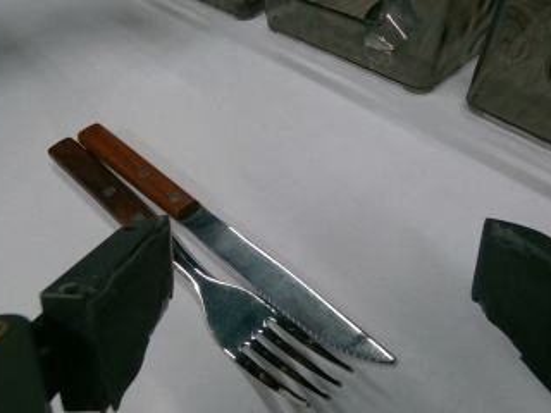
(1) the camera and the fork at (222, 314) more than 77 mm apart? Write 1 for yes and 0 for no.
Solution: 1
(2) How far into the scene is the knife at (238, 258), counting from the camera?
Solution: 161 mm
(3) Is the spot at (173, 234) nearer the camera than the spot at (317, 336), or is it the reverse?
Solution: the spot at (317, 336)
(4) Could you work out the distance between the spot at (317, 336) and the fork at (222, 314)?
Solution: 38 mm
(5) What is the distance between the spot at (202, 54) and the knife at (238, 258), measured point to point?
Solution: 190 mm
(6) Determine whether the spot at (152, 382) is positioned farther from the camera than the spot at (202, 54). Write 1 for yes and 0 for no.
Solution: 0
